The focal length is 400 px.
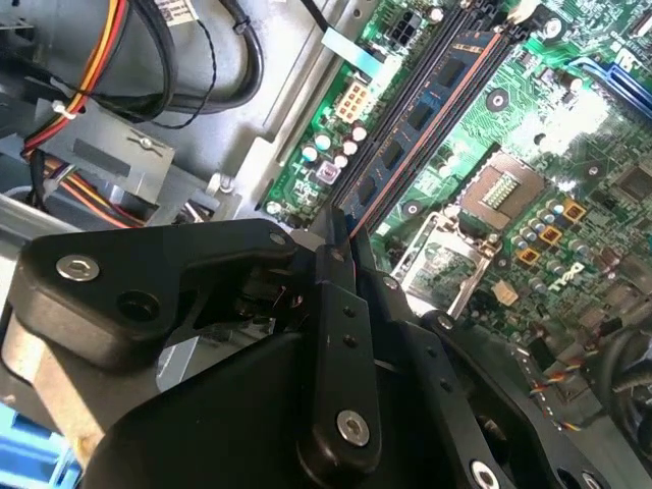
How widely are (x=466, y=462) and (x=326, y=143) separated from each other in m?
0.180

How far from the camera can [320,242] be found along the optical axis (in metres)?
0.131

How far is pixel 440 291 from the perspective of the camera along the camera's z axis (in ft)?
0.916

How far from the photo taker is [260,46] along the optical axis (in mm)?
209

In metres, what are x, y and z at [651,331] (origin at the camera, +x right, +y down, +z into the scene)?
(0.181, 0.049, 0.221)

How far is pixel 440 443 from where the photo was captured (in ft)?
0.222

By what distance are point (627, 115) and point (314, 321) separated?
229mm

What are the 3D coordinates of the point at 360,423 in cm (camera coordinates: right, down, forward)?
(0.6, 2.9, 6.4)

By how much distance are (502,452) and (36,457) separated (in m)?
0.134

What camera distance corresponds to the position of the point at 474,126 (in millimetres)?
222

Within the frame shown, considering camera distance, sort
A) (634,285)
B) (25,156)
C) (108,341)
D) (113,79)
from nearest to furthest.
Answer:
(108,341), (25,156), (113,79), (634,285)

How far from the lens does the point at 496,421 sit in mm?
92

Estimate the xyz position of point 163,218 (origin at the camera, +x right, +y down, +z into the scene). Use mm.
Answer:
(-79, -12, 195)

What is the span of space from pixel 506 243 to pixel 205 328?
0.718 feet

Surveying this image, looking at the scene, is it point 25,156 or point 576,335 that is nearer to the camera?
point 25,156

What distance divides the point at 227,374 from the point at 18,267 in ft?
0.125

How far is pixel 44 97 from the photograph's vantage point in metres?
0.177

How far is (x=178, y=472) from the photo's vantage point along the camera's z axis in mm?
52

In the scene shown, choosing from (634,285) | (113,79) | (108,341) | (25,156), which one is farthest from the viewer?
(634,285)

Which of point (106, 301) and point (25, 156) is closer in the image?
point (106, 301)

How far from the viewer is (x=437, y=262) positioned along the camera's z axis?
268 millimetres

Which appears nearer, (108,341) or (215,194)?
(108,341)

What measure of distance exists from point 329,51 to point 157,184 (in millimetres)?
113
